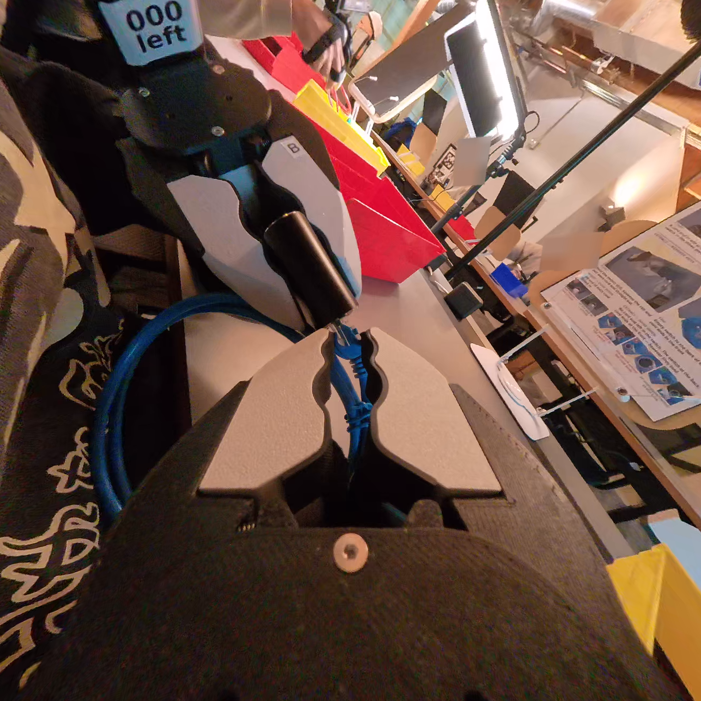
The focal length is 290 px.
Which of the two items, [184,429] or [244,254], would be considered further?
[184,429]

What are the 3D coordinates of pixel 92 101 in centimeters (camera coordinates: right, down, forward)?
(-16.0, -15.5, 18.3)

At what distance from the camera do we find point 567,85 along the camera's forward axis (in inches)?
172.83

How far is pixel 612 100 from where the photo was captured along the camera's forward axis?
387.8 cm

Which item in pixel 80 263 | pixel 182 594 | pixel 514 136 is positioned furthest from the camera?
pixel 514 136

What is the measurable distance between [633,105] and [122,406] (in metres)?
2.029

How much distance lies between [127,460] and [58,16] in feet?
3.325

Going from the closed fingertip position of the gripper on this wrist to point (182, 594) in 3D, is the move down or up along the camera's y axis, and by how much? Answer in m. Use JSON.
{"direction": "down", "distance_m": 0.045}

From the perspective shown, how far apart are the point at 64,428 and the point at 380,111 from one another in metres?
1.233

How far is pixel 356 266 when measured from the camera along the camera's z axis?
14.6cm

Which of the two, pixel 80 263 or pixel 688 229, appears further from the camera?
pixel 688 229

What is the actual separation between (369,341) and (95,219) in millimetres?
234

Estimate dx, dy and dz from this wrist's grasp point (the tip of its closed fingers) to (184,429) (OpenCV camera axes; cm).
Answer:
(-9.8, 5.5, 2.9)

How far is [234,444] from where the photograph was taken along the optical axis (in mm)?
73

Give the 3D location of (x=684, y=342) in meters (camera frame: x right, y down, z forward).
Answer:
(0.532, -0.013, 0.469)

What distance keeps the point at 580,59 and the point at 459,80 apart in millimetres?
4597

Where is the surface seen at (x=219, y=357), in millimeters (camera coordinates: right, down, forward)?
(-96, 5, 216)

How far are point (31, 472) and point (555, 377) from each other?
6.620 ft

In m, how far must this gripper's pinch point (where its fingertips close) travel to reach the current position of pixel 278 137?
0.109

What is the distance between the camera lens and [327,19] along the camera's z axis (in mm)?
584

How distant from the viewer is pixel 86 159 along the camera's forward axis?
19.1 centimetres

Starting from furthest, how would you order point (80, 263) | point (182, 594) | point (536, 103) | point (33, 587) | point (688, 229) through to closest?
point (536, 103), point (688, 229), point (80, 263), point (33, 587), point (182, 594)

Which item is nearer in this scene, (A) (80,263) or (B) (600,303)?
(A) (80,263)

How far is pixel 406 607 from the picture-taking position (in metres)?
0.044

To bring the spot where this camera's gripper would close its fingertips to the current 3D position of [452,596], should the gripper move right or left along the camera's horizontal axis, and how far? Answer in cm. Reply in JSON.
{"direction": "right", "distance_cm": 1.6}

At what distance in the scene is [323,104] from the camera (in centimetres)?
73.6

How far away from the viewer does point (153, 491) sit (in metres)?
0.063
